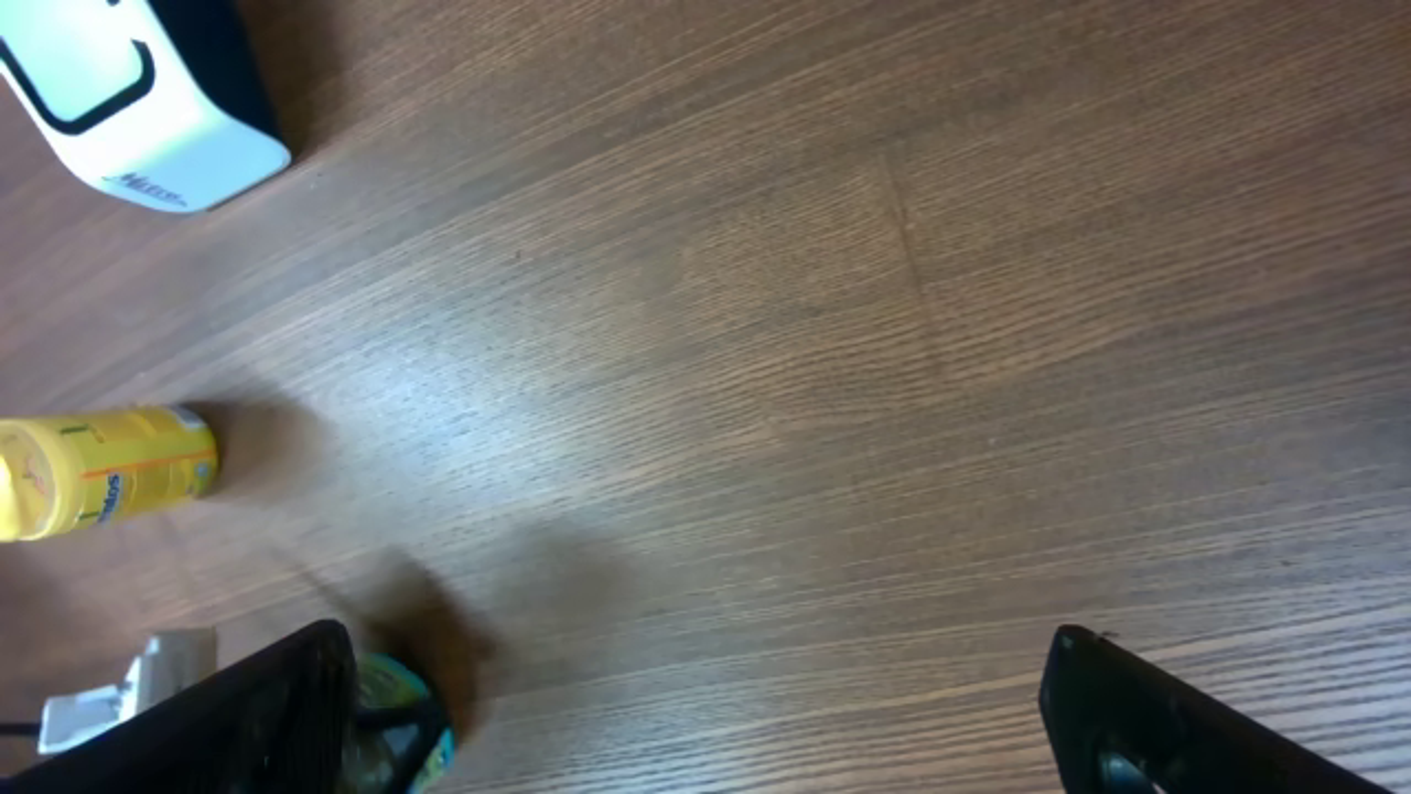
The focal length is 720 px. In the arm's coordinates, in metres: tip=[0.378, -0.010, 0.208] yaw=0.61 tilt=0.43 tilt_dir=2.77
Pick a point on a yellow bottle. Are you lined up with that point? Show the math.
Yellow bottle: pixel (104, 466)
Going straight down, the gripper lands at: (827, 439)
Gap right in the image ~ -0.341 m
Gap up in the image ~ -0.019 m
Image right, in the arm's axes = (cos(yaw), sin(yaw)) = (cos(0.61), sin(0.61)) = (0.820, 0.573)
Image up, in the arm's axes = (-sin(yaw), cos(yaw)) = (-0.573, 0.820)
Move = gap right * image right + gap up * image up = -0.341 * (0.820, 0.573) + (-0.019) * (-0.573, 0.820) = (-0.269, -0.211) m
Target = tip + move = (0.378, -0.010) + (-0.269, -0.211) = (0.109, -0.221) m
Distance to move = sqrt((-0.269)**2 + (-0.211)**2) = 0.342 m
Lined up (within 0.02 m)? 0.342 >= 0.02, so no
